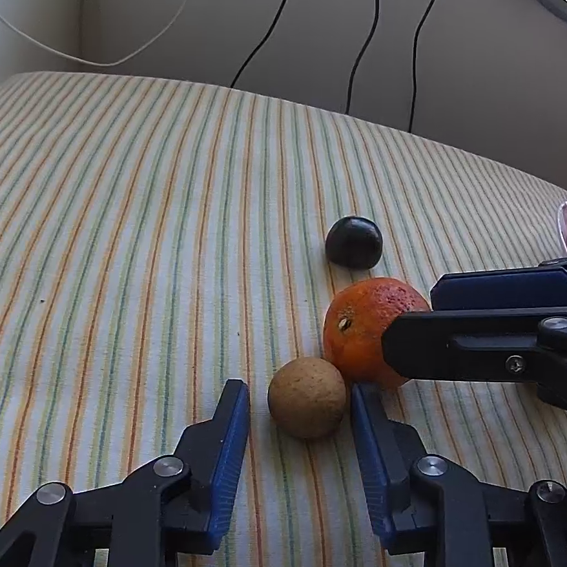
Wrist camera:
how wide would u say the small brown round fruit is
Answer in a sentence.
I'd say 0.9 inches.
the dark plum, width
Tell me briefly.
roughly 1.0 inches
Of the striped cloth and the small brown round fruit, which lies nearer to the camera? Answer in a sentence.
The small brown round fruit is the nearer one.
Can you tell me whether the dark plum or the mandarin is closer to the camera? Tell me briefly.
The mandarin, by the look of it.
